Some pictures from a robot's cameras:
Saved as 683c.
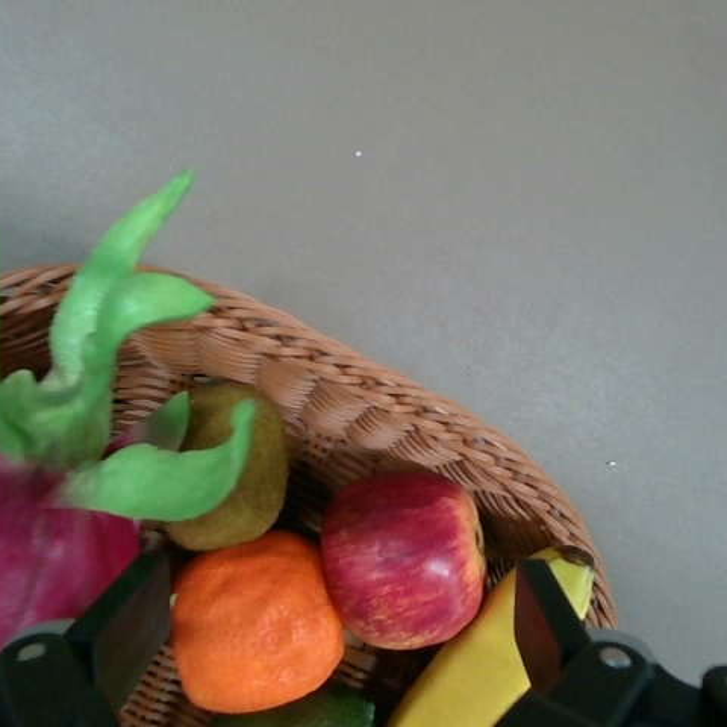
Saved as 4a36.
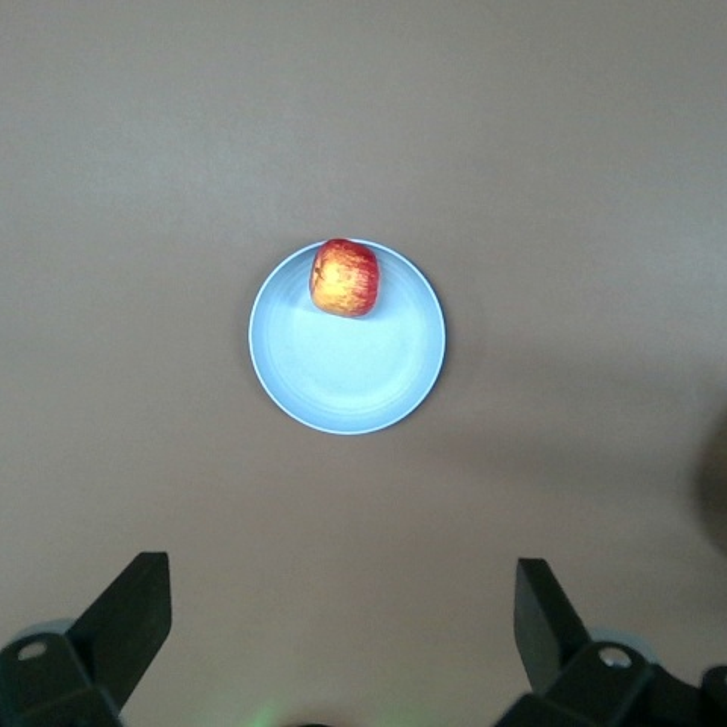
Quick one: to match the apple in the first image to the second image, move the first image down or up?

up

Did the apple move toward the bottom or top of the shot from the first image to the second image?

top

